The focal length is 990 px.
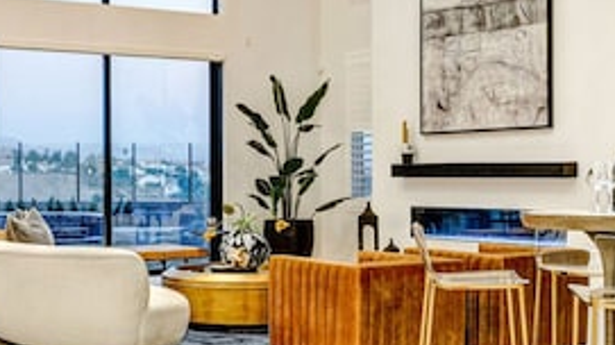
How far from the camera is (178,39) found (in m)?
10.9

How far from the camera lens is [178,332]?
6.05 metres

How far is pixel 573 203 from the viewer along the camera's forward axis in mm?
8764

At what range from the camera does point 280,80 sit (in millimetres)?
11656

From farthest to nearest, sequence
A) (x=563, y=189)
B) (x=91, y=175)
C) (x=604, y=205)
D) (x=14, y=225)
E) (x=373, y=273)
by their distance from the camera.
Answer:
(x=91, y=175) > (x=563, y=189) > (x=14, y=225) > (x=373, y=273) > (x=604, y=205)

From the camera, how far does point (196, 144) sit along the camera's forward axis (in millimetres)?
11283

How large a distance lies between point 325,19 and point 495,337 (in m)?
6.59

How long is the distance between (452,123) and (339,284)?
15.2ft

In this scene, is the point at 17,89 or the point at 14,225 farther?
the point at 17,89

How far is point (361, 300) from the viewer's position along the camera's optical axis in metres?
5.21

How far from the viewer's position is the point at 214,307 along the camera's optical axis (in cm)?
702

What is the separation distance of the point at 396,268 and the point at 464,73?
180 inches

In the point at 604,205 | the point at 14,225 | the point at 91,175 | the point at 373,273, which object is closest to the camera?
the point at 604,205

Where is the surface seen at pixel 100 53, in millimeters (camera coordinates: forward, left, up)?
(10417, 2190, 1273)

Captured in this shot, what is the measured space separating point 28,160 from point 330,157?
11.7ft

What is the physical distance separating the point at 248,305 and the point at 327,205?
4.46 m

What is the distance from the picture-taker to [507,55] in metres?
9.26

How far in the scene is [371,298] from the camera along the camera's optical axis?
17.2ft

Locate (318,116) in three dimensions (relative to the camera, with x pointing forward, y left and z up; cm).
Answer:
(1177, -12, 65)

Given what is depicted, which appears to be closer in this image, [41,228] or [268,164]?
[41,228]

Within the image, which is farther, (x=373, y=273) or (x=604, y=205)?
(x=373, y=273)

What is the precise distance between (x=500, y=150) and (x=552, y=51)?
3.33 ft

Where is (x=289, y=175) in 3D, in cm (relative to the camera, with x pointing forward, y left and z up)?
(1129, 21, -4)
